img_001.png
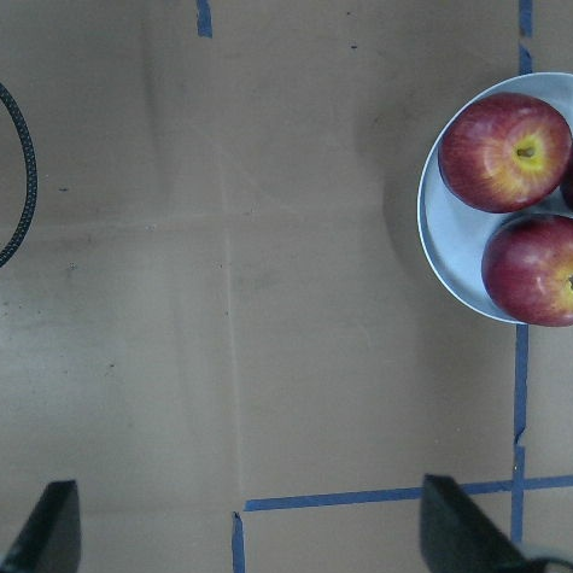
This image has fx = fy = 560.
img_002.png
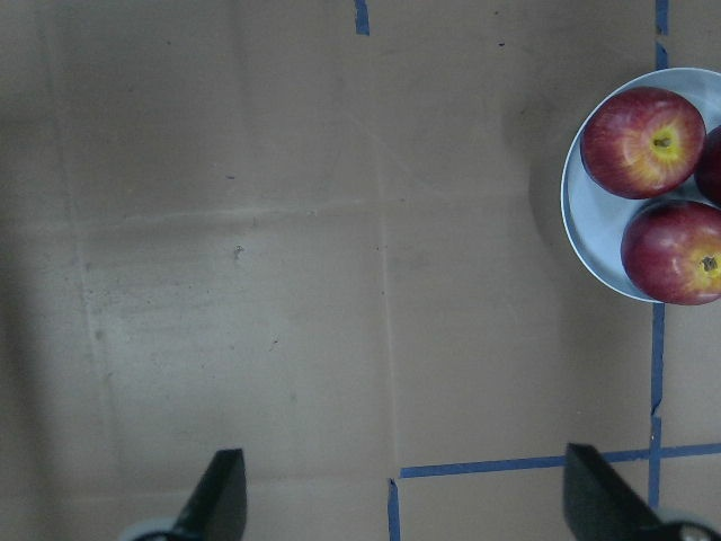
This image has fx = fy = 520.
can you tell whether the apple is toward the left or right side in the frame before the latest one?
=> right
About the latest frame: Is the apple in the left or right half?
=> right
